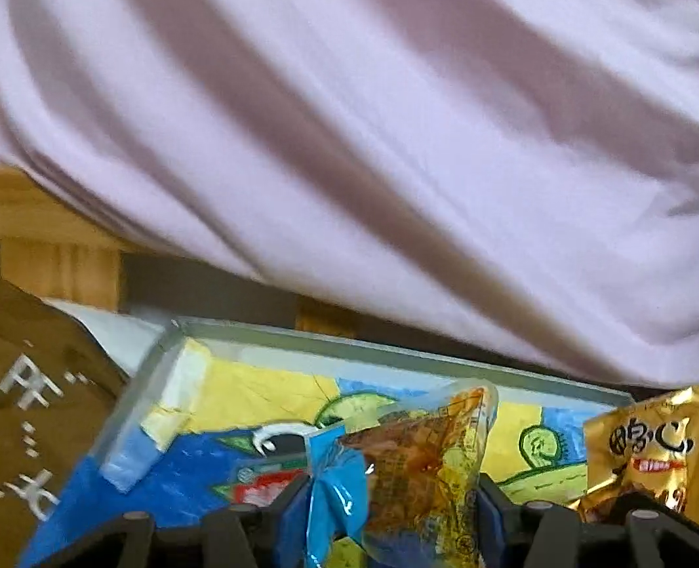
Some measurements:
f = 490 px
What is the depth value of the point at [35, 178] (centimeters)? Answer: About 30.8 cm.
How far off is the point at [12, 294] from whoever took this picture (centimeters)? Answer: About 27.7 cm from the camera.
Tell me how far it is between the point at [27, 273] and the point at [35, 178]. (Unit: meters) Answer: Approximately 0.077 m.
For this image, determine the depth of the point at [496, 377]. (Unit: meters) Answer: About 0.338 m.
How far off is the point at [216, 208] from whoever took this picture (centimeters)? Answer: It's roughly 30.3 cm from the lens.
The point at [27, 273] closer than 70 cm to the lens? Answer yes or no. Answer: yes
